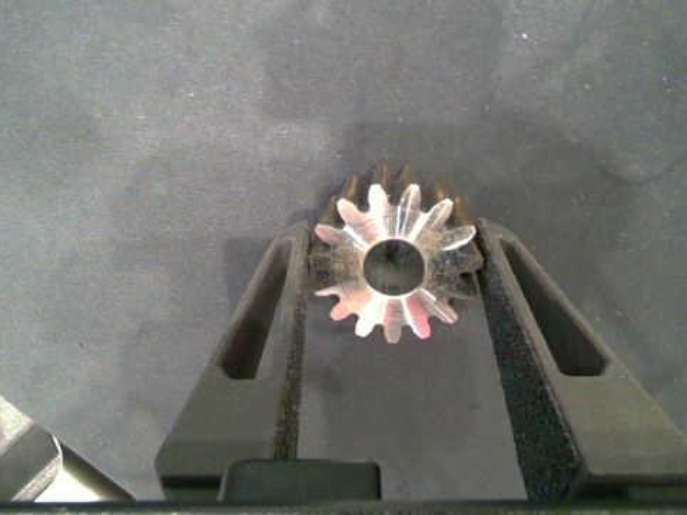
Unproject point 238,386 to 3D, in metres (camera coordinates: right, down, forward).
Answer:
(-0.017, 0.020, 0.073)

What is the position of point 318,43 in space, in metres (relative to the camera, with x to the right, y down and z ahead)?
(-0.006, -0.054, 0.116)

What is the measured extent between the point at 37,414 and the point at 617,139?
8.58 inches

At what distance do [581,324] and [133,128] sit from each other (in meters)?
0.122

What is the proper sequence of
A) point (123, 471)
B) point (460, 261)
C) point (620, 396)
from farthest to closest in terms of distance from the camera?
point (123, 471)
point (460, 261)
point (620, 396)

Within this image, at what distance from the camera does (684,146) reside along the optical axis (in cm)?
11.6

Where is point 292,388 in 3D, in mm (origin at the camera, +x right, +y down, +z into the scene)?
(-9, 23, 81)

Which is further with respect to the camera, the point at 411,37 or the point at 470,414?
the point at 470,414

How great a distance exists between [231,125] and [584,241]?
10.3 cm

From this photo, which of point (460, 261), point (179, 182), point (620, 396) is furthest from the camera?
point (179, 182)

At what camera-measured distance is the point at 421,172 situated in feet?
0.413

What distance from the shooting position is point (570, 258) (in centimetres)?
13.1

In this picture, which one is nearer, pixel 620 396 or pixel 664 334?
pixel 620 396

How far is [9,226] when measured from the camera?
0.147m

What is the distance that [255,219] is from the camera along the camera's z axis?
137mm

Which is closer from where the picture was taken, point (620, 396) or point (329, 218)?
point (620, 396)

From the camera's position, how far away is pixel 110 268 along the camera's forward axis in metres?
0.150

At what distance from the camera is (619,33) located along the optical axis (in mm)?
108

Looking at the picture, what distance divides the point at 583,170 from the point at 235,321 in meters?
0.096

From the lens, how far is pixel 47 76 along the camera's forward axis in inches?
5.00

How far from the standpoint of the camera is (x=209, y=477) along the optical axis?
0.203 ft

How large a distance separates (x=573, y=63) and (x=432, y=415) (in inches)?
4.53

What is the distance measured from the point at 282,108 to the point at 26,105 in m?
0.074
